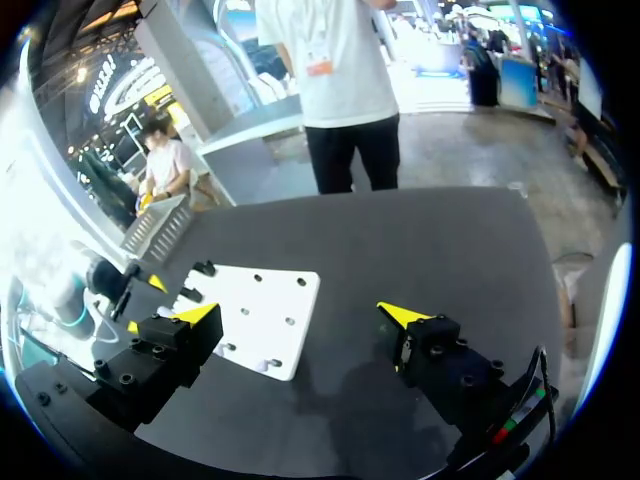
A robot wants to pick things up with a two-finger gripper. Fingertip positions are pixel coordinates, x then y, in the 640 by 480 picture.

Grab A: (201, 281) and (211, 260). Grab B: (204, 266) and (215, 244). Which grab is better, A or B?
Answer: A

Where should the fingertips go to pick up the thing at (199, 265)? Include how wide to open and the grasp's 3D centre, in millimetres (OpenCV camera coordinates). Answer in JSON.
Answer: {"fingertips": [[205, 284], [210, 259]], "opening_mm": 62, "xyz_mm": [-199, 75, 385]}

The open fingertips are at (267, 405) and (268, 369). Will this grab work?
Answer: No

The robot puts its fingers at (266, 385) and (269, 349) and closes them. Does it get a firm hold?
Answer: Yes

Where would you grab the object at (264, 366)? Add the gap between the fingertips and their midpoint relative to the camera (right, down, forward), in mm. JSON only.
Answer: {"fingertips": [[266, 380], [273, 353]], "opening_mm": 38, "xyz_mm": [-47, 167, 224]}

